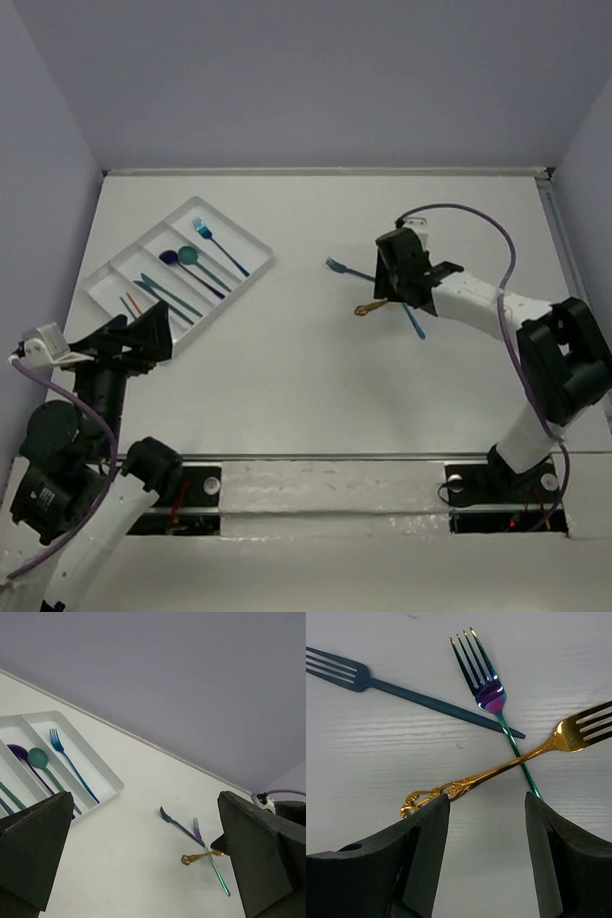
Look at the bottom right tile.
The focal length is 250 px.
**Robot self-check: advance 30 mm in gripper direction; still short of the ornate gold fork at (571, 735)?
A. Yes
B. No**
A.

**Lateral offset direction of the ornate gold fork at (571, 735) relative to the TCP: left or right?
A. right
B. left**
A.

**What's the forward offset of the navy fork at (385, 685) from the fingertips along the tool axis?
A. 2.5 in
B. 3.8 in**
B.

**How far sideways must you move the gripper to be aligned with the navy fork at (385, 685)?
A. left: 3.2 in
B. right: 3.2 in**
A.

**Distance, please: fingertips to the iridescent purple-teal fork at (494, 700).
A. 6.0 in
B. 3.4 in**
B.

